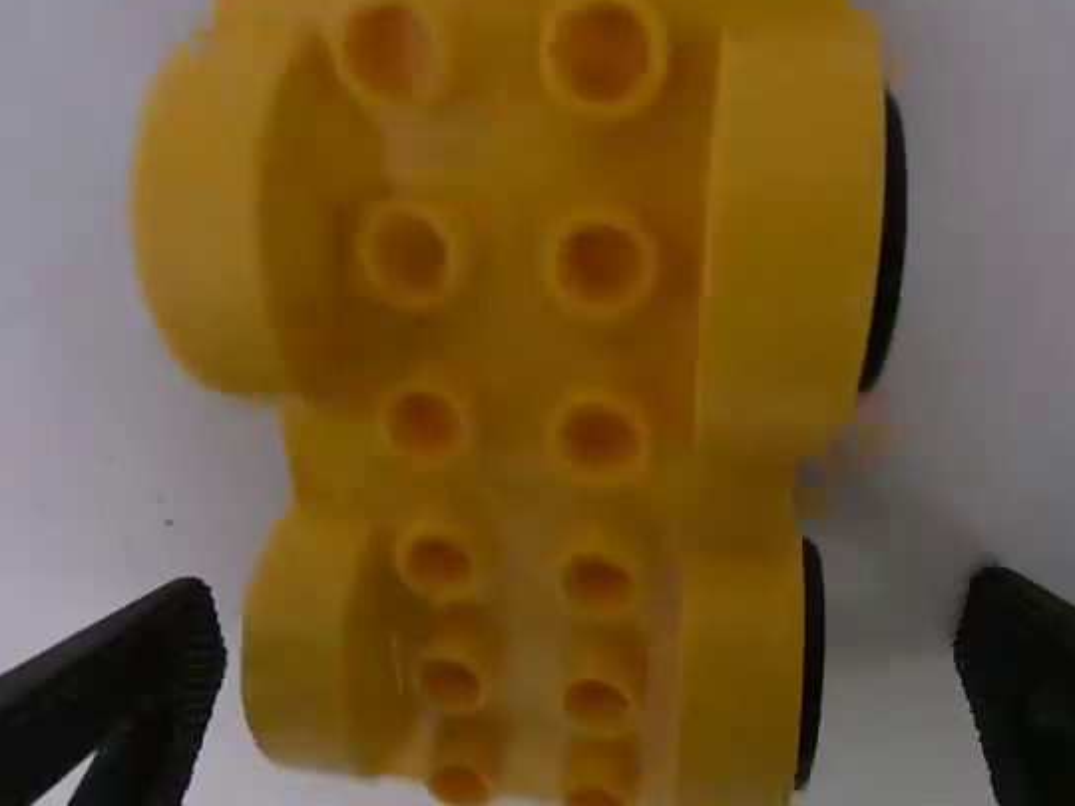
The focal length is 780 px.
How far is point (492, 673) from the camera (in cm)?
8.4
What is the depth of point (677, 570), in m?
0.075
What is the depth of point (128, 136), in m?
0.090
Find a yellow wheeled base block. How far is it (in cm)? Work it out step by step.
Position in the image: (516, 207)
Edges: (194, 374), (859, 374)
Size in pixels = 859 - 194 = 665 px
Real size: about 5.5 cm
Depth = focal length * real size / size in pixels = 780 * 5.5 / 665 = 6.5 cm
